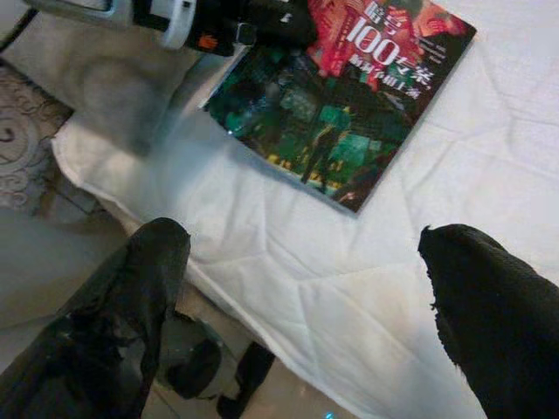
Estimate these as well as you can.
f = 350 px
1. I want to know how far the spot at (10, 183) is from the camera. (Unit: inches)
Around 16.5 in
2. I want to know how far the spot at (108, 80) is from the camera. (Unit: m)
Around 0.306 m
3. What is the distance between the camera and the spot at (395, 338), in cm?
Around 21.7 cm
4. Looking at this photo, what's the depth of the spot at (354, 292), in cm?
Around 23.3 cm
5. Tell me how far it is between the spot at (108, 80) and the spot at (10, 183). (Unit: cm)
Around 22.0 cm
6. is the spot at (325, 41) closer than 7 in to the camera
No
